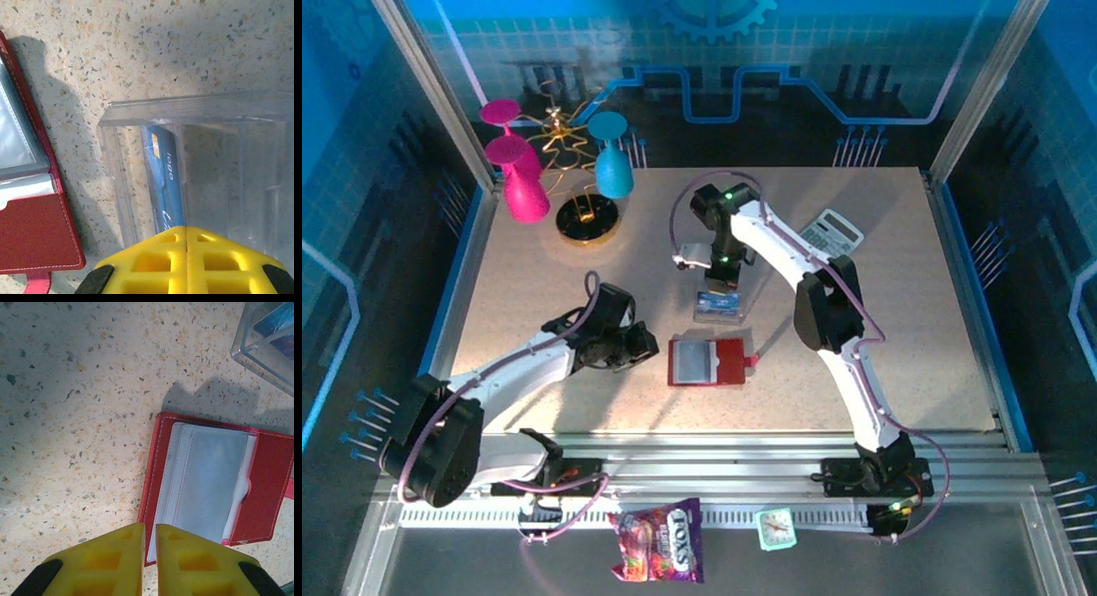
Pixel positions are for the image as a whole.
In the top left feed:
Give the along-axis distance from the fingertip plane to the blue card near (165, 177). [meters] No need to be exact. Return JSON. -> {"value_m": 0.03}
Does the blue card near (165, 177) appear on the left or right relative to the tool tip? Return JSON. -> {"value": "left"}
